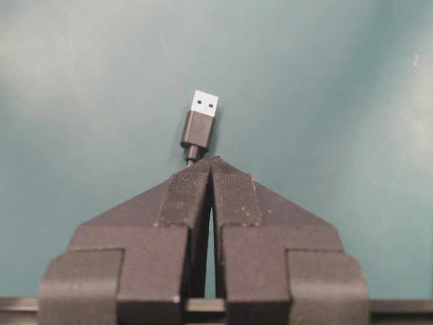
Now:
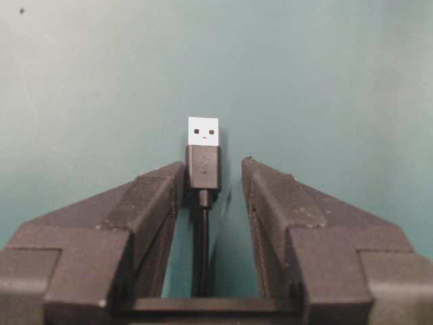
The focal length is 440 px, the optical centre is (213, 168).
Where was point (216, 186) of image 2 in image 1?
[205, 145]
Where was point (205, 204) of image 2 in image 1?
[193, 157]
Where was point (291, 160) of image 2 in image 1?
[262, 147]
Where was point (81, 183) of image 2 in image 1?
[103, 121]
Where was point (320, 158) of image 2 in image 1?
[283, 151]
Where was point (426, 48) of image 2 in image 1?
[375, 95]
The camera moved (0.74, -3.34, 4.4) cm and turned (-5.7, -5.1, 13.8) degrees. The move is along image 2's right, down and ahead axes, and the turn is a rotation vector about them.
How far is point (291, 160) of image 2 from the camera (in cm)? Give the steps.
Match in image 1: (262, 147)
Lens distortion: small
Corrected for the turn = (262, 147) rotated by (5.7, 5.1, -13.8) degrees = (291, 86)
Shift in y = 86 − 160 = -74 px
Pixels from centre = 86 − 168 = -82 px
Depth = (focal length × move down − pixels from centre × move ahead) / shift = (440 × (-3.34) − (-82) × 4.4) / (-74) = (-1469.6 − (-360.8)) / (-74) = -1108.8 / (-74) = 15.0 cm
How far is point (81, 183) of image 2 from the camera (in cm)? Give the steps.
Match in image 1: (103, 121)
Lens distortion: small
Corrected for the turn = (103, 121) rotated by (5.7, 5.1, -13.8) degrees = (129, 101)
Shift in y = 101 − 183 = -82 px
Pixels from centre = 101 − 168 = -67 px
Depth = (focal length × move down − pixels from centre × move ahead) / shift = (440 × (-3.34) − (-67) × 4.4) / (-82) = (-1469.6 − (-294.8)) / (-82) = -1174.8 / (-82) = 14.3 cm
